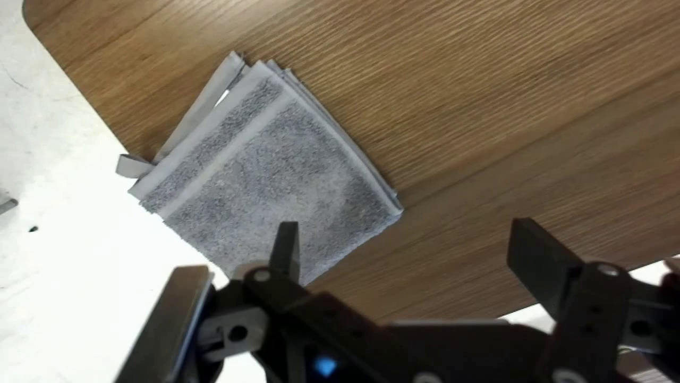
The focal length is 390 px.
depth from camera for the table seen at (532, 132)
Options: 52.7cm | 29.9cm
29.9cm

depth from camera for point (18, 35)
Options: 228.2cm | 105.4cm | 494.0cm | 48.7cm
105.4cm

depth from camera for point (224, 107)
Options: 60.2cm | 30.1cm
30.1cm

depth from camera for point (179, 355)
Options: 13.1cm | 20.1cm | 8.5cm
8.5cm

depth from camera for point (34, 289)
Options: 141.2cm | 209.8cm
141.2cm

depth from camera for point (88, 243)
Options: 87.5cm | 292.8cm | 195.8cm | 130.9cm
130.9cm

